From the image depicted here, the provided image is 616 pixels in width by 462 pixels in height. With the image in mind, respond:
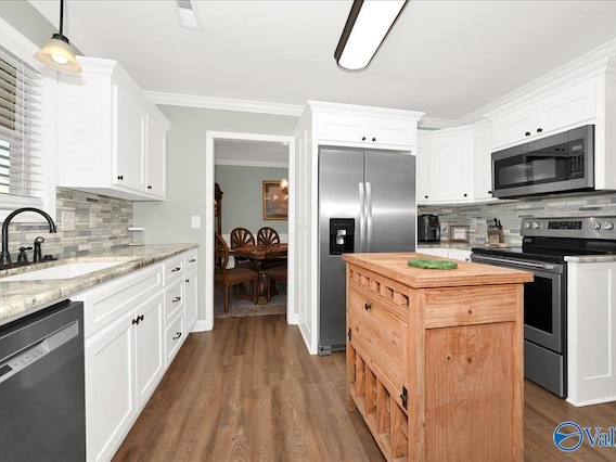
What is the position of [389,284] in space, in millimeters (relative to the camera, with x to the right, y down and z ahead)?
(359, 234, 1280)

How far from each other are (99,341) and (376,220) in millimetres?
2168

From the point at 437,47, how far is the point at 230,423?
2917 millimetres

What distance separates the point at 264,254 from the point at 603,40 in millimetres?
3802

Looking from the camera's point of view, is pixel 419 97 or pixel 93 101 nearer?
pixel 93 101

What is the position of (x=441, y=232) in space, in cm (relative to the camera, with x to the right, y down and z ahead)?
(175, 2, 380)

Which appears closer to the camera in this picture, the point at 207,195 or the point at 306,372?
the point at 306,372

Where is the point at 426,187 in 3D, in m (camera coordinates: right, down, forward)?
(1.40, -0.52, 3.43)

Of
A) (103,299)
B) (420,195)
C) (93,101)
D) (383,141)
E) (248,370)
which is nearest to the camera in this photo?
(103,299)

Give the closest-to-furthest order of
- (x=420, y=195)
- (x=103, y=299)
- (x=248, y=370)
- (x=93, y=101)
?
(x=103, y=299), (x=93, y=101), (x=248, y=370), (x=420, y=195)

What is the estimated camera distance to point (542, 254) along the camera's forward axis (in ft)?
6.66

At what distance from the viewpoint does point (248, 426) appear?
1.70 metres

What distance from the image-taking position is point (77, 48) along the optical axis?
2.27 meters

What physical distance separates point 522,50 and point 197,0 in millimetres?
2357

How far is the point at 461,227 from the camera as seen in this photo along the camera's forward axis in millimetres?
3687

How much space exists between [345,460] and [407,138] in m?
2.57

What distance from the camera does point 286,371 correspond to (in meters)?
2.33

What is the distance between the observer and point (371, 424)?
1.50 metres

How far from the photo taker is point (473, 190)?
322cm

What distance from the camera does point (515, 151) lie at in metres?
2.51

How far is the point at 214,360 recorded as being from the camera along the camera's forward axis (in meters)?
2.53

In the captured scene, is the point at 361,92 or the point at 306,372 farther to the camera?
the point at 361,92

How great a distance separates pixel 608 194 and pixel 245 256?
381cm
